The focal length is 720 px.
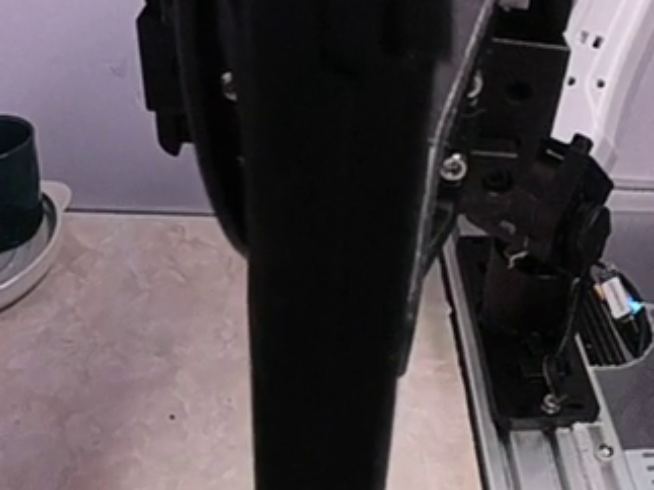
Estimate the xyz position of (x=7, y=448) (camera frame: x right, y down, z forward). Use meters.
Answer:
(-0.192, 0.125, 0.393)

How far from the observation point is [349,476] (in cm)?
6.5

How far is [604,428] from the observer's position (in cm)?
42.1

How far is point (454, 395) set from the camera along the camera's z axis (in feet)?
1.474

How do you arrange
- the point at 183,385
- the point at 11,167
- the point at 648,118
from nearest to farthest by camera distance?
the point at 183,385 < the point at 11,167 < the point at 648,118

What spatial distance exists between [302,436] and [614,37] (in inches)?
15.58

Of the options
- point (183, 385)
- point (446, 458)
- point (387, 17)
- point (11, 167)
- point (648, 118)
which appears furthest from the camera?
point (648, 118)

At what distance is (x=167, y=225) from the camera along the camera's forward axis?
596 millimetres

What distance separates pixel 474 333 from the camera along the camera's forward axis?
495 mm

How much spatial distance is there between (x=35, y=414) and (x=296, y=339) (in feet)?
1.363

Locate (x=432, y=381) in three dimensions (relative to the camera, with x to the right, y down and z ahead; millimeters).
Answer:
(69, 90, 461)

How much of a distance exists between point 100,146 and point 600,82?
0.467 metres

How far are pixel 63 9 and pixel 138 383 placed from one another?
349 millimetres

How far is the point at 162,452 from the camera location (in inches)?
15.86

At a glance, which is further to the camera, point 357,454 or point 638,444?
point 638,444

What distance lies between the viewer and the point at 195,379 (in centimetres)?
45.5

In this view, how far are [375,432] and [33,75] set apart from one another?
65.0 cm

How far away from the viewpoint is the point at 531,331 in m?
0.470

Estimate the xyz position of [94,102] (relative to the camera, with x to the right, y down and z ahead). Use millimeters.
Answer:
(-218, -133, 638)

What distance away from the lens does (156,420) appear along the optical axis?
42.4 cm

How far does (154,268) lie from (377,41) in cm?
52.2

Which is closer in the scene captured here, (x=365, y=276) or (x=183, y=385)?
(x=365, y=276)

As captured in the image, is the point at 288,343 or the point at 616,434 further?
the point at 616,434
